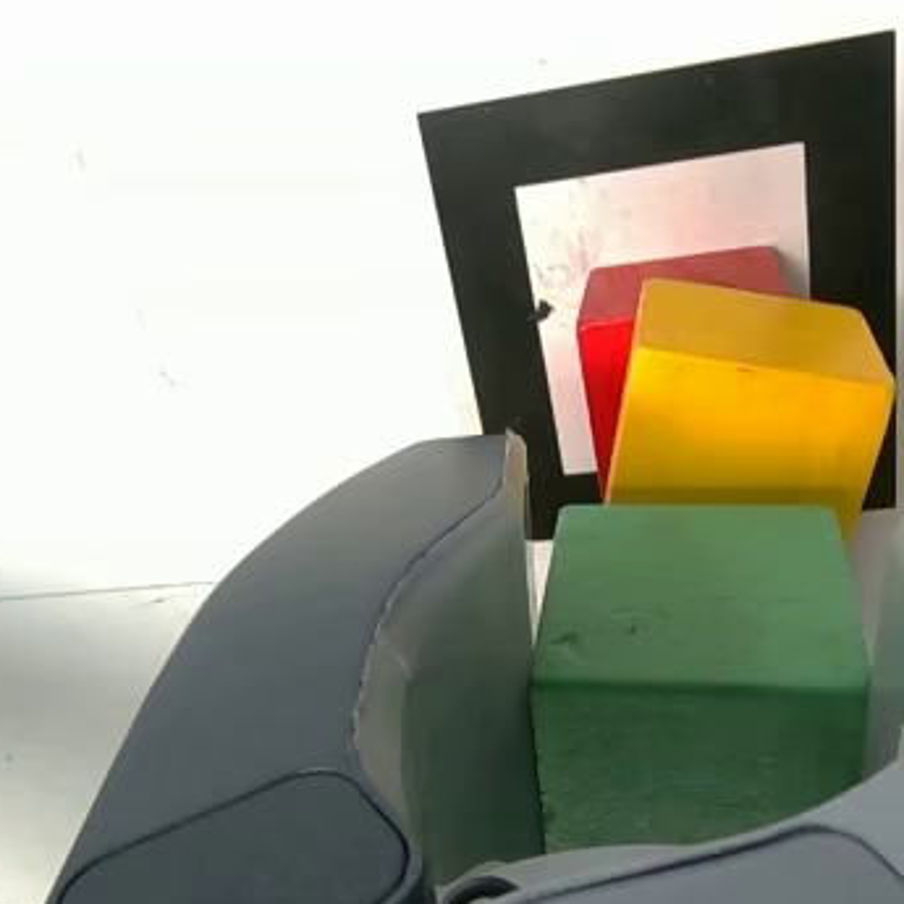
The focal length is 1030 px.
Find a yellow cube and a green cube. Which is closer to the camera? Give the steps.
Yellow cube: pixel (748, 402), depth ≈ 15.9 cm
Green cube: pixel (700, 672), depth ≈ 11.8 cm
Compare the depths: 11.8 < 15.9
Closer to the camera: green cube
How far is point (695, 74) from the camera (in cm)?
20.7
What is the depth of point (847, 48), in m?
0.201
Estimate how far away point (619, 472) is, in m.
0.169
